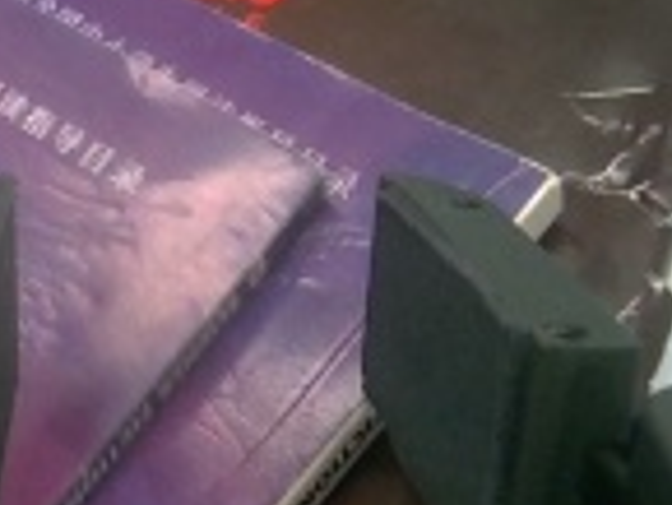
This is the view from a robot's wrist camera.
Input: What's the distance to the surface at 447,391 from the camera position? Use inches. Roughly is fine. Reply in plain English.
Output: Its depth is about 3 in.
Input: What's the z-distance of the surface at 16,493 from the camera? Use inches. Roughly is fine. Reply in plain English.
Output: About 4 in.
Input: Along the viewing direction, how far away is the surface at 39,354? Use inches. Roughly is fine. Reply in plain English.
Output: It's about 5 in away.
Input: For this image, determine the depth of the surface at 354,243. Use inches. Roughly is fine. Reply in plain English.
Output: About 5 in.
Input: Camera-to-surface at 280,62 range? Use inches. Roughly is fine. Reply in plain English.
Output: I'd say 6 in.
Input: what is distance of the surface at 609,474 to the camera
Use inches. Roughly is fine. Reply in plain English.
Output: Approximately 3 in.
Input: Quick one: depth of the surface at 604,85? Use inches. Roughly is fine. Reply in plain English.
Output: 6 in from the camera.
